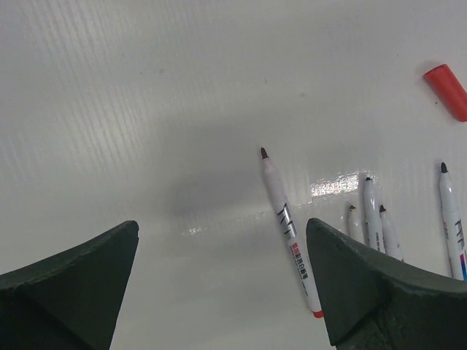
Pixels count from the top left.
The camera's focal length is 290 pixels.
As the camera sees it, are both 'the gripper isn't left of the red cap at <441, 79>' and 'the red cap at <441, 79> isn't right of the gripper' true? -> no
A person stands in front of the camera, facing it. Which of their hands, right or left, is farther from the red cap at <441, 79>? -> right
